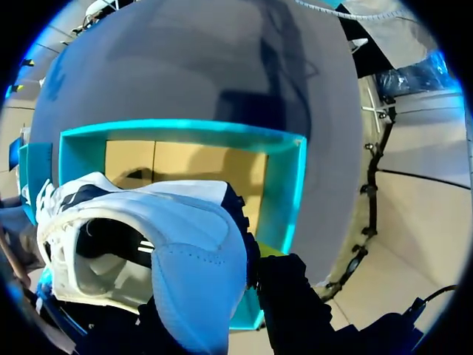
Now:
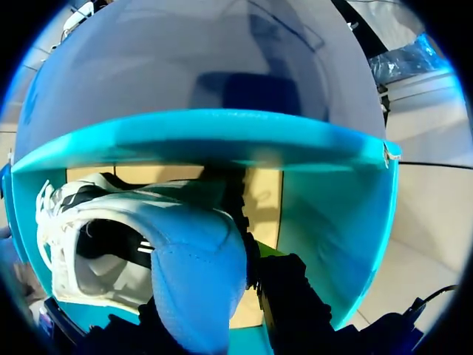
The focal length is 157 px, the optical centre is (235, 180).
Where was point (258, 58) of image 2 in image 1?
[263, 79]
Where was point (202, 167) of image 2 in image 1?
hidden
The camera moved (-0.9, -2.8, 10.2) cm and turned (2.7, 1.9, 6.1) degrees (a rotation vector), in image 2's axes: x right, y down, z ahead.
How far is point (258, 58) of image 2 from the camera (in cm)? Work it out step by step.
In image 1: (263, 79)
Lens distortion: too large to triangulate
Estimated depth ~ 16.4 cm
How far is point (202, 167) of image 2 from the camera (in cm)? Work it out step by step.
In image 1: hidden, so can't triangulate
Estimated depth ~ 16.9 cm
